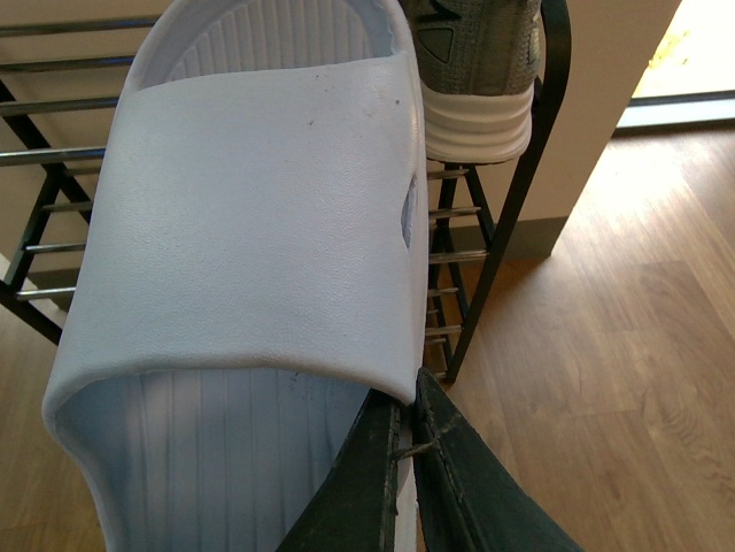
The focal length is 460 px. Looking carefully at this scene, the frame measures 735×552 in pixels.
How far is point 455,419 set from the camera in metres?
0.077

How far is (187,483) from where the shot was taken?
0.120 m

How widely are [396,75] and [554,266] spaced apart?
773 mm

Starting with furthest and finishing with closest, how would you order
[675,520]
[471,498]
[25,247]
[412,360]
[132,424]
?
[675,520]
[25,247]
[132,424]
[412,360]
[471,498]

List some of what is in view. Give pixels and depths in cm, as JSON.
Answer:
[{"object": "pale blue moulded slide sandal", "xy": [254, 230], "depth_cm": 8.6}]

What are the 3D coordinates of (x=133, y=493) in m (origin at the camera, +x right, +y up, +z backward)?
(-0.058, -0.052, -0.112)

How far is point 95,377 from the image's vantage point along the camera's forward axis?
0.263 feet

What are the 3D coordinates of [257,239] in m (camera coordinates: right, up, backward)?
(-0.020, 0.008, -0.085)

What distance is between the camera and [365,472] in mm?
67

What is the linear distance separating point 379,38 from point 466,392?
61.5 cm

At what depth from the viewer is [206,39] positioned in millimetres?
125

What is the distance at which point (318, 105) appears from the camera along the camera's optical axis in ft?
0.326

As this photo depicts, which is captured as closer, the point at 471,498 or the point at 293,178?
the point at 471,498

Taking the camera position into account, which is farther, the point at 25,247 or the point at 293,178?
the point at 25,247

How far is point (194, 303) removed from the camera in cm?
8.0

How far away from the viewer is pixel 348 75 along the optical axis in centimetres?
10.4

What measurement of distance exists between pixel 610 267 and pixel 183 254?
860mm

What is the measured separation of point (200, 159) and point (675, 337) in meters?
0.836
